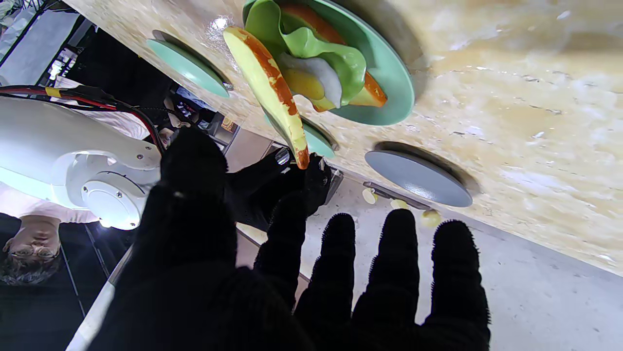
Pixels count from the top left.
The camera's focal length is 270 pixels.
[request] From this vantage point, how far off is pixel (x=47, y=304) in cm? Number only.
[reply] 259.2
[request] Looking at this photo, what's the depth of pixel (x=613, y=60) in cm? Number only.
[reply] 13.4
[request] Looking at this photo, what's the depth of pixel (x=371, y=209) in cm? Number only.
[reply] 71.4
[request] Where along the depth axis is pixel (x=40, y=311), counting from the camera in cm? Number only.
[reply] 250.4
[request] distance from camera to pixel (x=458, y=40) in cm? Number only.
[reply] 17.4
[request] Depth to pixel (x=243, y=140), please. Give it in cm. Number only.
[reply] 104.3
